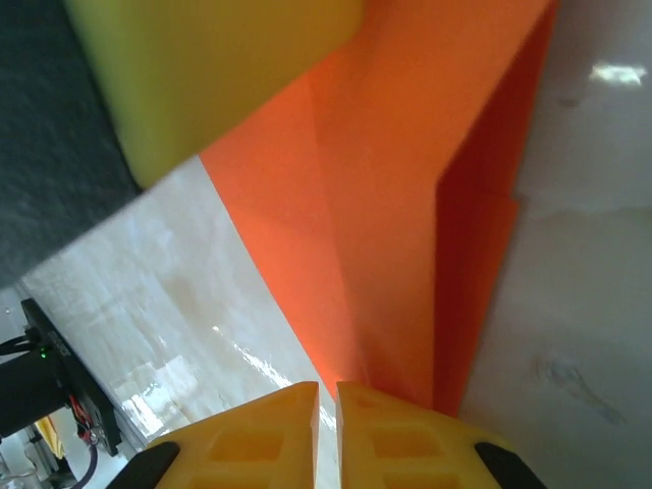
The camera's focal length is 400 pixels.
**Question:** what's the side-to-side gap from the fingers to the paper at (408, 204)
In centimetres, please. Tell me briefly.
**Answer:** Measured sideways from the fingers, the position of the paper at (408, 204) is 1.4 cm right.

